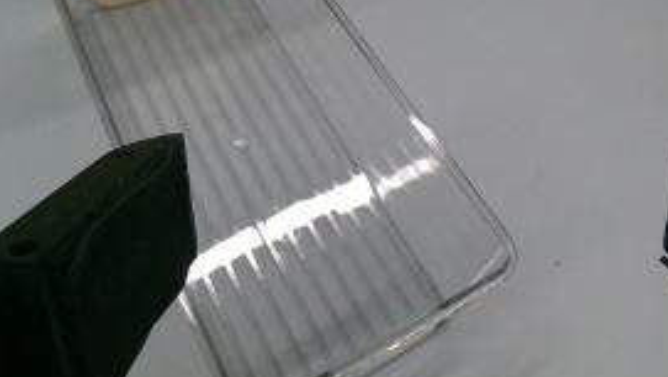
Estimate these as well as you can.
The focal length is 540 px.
From the camera's point of view, is the spot at pixel (388, 289) or the spot at pixel (252, 60) farther away? Reply in plain English.
Answer: For the spot at pixel (252, 60) versus the spot at pixel (388, 289), the deeper object is the spot at pixel (252, 60).
what is distance of the spot at pixel (661, 149) to the camera
Use m. Reply in plain English.
Answer: By my estimate, the spot at pixel (661, 149) is 0.286 metres from the camera.
is the camera less than 0.15 metres away from the spot at pixel (255, 149)
(Y/N)
Answer: N.
Say the depth of the spot at pixel (260, 326). Use m. Reply in plain English.
Answer: In this image, the depth of the spot at pixel (260, 326) is roughly 0.227 metres.
The spot at pixel (255, 149) from the spot at pixel (252, 60), distance in m? Reply in plain English.
Answer: The real-world distance between the spot at pixel (255, 149) and the spot at pixel (252, 60) is approximately 0.058 metres.
What distance is the spot at pixel (255, 316) from the camera at in m? Reply in plain English.
Answer: Relative to the camera, the spot at pixel (255, 316) sits at a depth of 0.229 metres.
Please report the distance between the lens and the spot at pixel (215, 242). Use m. Reply in plain English.
Answer: The estimated depth of the spot at pixel (215, 242) from the camera is 0.244 metres.
